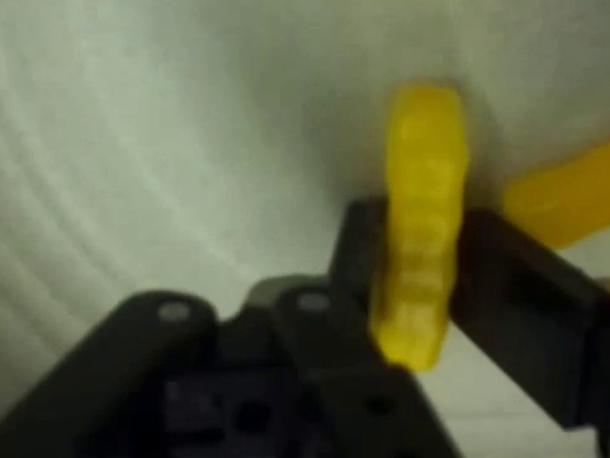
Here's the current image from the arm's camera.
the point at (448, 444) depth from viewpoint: 9.5 cm.
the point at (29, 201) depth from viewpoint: 16.8 cm.
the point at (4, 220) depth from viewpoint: 16.8 cm.
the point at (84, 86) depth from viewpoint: 16.0 cm.
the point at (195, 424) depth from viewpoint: 10.6 cm.
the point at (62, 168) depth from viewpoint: 16.7 cm.
